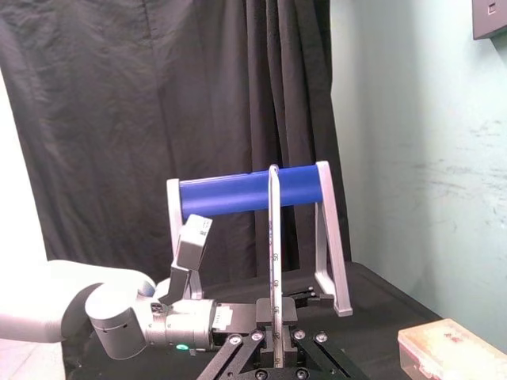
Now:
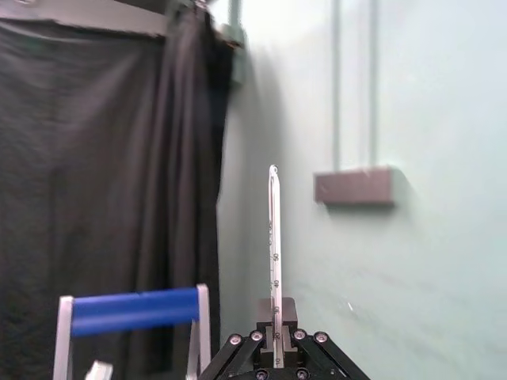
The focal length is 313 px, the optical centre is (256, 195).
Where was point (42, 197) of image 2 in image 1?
[155, 118]
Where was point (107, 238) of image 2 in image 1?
[219, 151]
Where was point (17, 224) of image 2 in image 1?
[141, 147]
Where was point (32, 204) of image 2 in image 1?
[148, 127]
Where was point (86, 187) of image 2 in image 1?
[191, 101]
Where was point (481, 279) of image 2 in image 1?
out of view
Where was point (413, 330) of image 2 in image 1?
out of view
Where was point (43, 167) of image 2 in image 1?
[151, 88]
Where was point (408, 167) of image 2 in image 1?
out of view
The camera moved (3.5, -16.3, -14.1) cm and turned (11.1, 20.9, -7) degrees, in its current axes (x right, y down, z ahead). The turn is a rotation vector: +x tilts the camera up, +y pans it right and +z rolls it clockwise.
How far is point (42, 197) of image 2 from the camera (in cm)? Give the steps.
Match in image 1: (155, 118)
Lens distortion: small
Without the rotation = (155, 118) rotated by (-11.1, -20.9, 7) degrees = (21, 150)
Disparity in y = 150 - 197 = -47 px
Pixels from centre = 150 - 195 = -45 px
Depth = (focal length · move down - pixels from centre · move ahead) / disparity = (313 · (-16.3) - (-45) · (-14.1)) / (-47) = (-5101.9 - 634.5) / (-47) = -5736.4 / (-47) = 122.1 cm
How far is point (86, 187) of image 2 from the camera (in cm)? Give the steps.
Match in image 1: (191, 101)
Lens distortion: small
Without the rotation = (191, 101) rotated by (-11.1, -20.9, 7) degrees = (72, 140)
Disparity in y = 140 - 187 = -47 px
Pixels from centre = 140 - 195 = -55 px
Depth = (focal length · move down - pixels from centre · move ahead) / disparity = (313 · (-16.3) - (-55) · (-14.1)) / (-47) = (-5101.9 - 775.5) / (-47) = -5877.4 / (-47) = 125.1 cm
